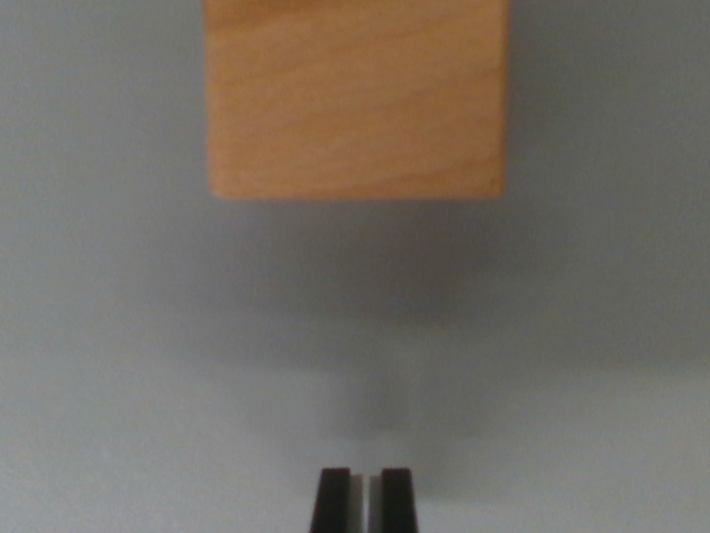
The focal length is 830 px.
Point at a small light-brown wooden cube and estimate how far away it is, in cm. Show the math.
Location: (355, 10)
Opposite edges: (206, 47), (506, 47)
Size in the image = 506 − 206 = 300 px
Actual size ≈ 4.3 cm
Depth = focal length × actual size ÷ size in the image = 830 × 4.3 ÷ 300 = 11.9 cm
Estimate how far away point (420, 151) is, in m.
0.122
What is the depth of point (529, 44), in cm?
16.4
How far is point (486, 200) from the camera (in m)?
0.166
